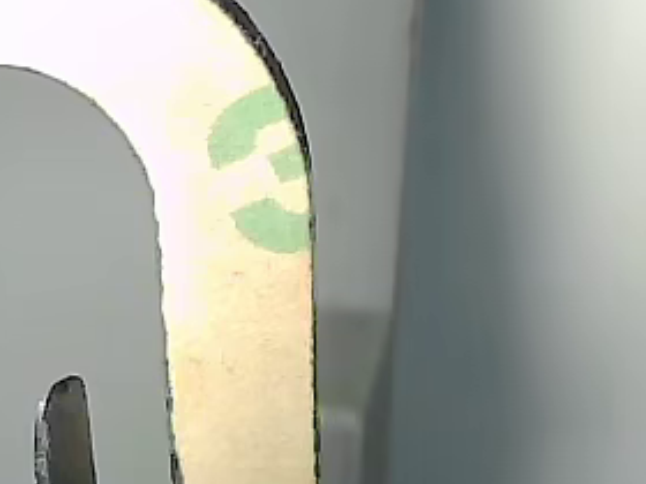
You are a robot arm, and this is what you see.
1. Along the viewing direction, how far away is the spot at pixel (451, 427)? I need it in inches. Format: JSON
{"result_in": 9.6}
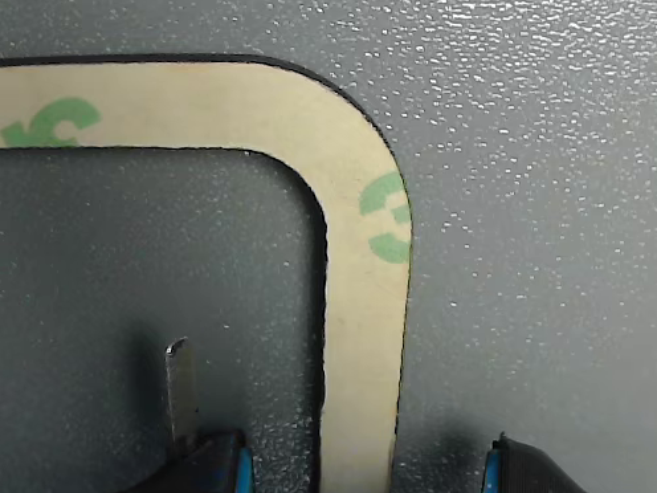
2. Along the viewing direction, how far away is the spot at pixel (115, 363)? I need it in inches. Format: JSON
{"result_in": 5.0}
